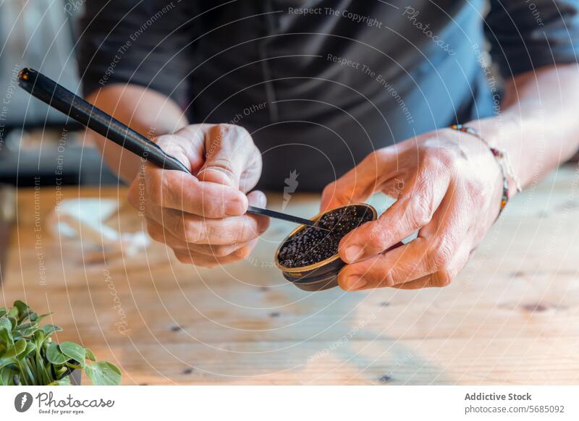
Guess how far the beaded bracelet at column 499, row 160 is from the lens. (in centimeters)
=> roughly 51.9 cm
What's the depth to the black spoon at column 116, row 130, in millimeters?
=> roughly 432 mm
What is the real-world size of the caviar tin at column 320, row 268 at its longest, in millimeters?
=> roughly 64 mm
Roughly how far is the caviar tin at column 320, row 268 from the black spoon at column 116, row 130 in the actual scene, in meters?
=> roughly 0.141 m
